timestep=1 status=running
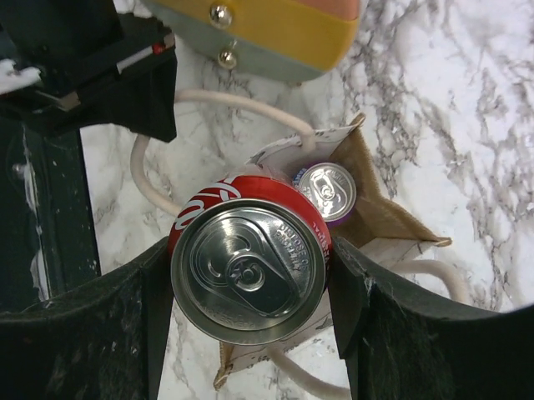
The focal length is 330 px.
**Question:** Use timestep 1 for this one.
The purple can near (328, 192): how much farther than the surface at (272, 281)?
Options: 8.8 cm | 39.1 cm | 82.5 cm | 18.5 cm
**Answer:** 18.5 cm

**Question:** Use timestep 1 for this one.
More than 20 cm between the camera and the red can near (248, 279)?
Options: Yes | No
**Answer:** No

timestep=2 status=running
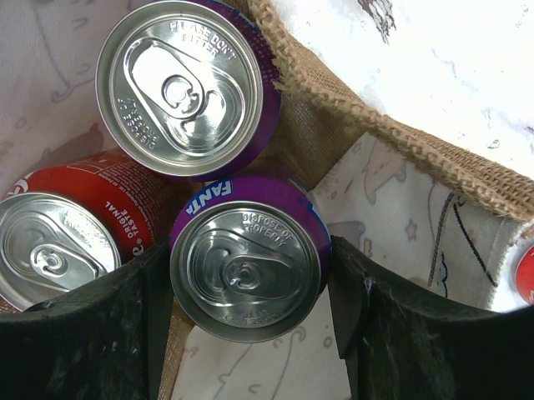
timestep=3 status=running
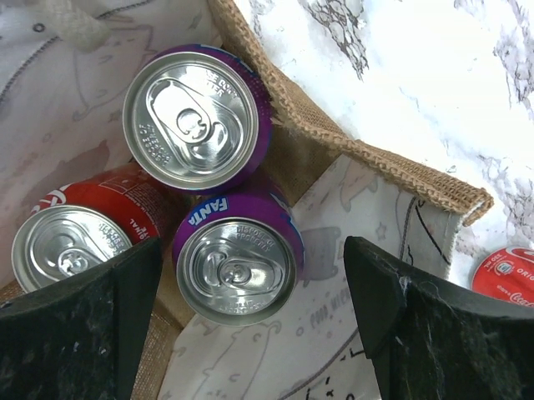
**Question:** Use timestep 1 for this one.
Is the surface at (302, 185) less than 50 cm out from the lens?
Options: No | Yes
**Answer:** Yes

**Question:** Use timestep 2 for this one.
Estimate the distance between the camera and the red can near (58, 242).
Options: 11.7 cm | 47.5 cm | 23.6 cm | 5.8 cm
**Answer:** 11.7 cm

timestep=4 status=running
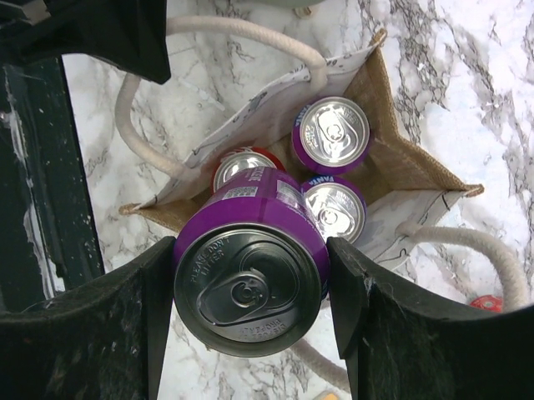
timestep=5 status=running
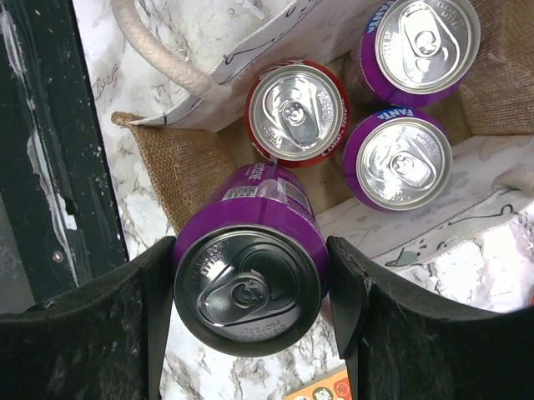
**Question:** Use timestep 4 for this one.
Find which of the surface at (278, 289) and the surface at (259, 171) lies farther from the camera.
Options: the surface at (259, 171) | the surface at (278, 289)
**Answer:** the surface at (259, 171)

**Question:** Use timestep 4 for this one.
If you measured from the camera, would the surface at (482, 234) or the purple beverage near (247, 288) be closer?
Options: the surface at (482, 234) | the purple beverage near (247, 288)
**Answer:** the purple beverage near (247, 288)

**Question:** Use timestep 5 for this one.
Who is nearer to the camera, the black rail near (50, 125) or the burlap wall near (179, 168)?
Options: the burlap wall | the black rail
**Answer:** the burlap wall

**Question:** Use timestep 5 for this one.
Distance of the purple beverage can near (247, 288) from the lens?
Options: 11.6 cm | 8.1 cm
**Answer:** 11.6 cm

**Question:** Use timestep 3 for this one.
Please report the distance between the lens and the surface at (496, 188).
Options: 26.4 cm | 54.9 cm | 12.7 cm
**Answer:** 26.4 cm

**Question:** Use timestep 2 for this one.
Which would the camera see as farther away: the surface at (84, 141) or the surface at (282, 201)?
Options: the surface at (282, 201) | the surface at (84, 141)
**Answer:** the surface at (84, 141)

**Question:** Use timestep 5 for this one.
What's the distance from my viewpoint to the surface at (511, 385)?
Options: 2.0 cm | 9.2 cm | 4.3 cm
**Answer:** 4.3 cm

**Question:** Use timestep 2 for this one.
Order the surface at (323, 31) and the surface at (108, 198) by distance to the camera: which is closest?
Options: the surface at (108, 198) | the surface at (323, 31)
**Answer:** the surface at (108, 198)

